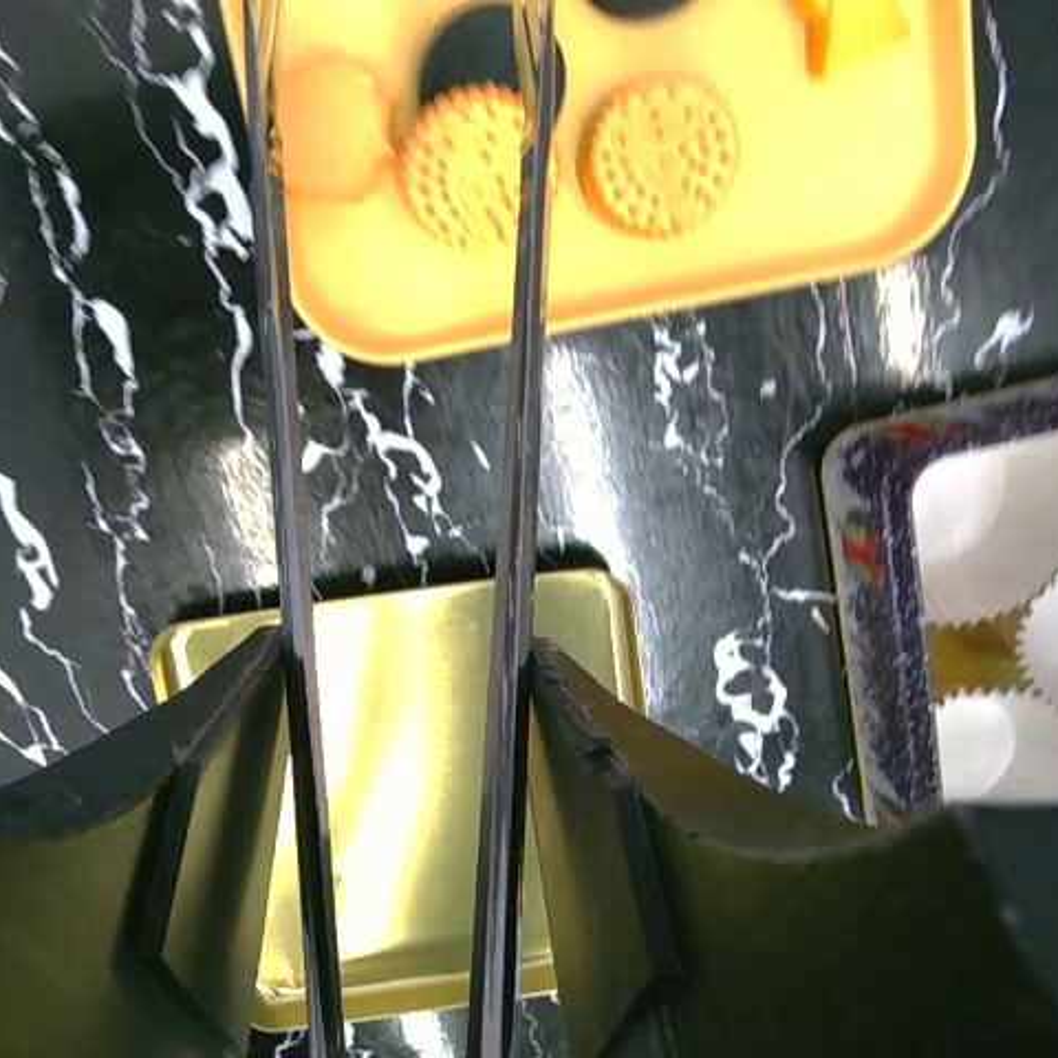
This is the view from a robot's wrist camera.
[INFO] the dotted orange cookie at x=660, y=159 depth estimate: 265 mm
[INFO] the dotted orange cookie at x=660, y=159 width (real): 46 mm
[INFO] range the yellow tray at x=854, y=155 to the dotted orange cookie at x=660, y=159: 67 mm
